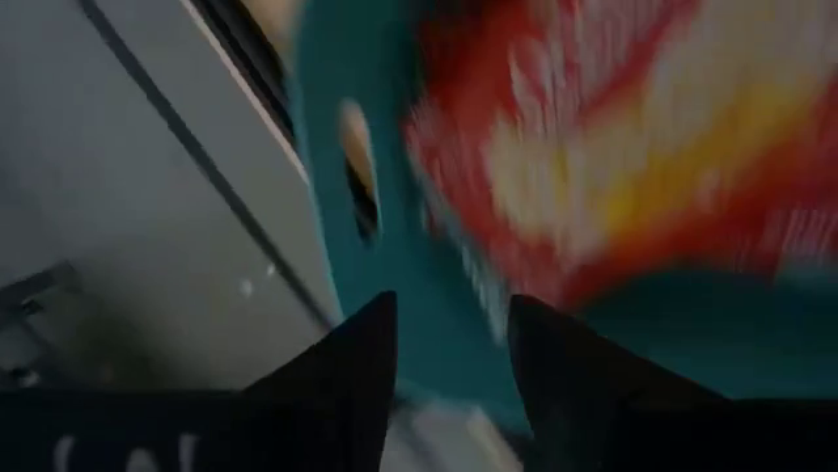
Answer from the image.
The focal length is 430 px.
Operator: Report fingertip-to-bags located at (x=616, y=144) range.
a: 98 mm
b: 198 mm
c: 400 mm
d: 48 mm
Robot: a: 98 mm
